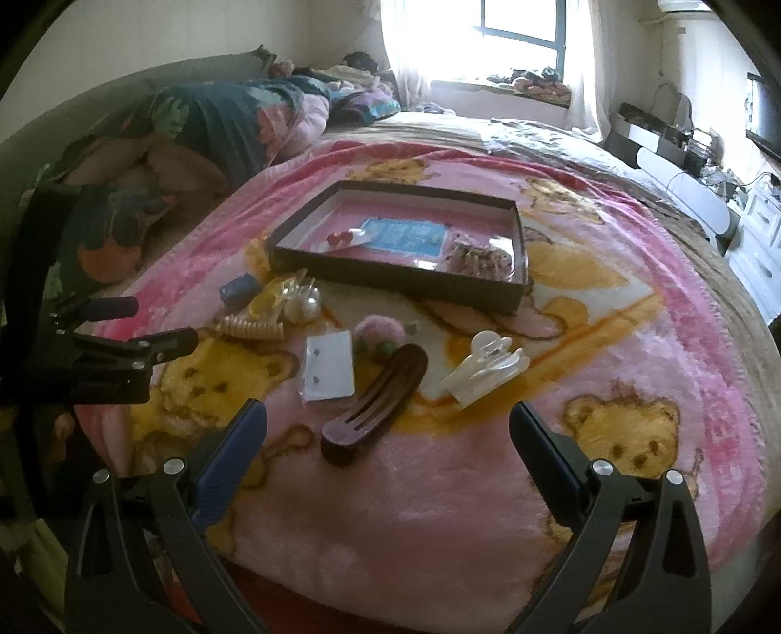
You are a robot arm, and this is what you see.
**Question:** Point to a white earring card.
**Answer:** [327, 365]

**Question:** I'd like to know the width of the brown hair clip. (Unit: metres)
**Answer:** 0.030

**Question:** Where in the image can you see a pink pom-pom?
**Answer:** [378, 332]

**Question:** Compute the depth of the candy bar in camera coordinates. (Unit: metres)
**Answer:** No candy bar visible.

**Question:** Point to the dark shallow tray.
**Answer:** [390, 273]

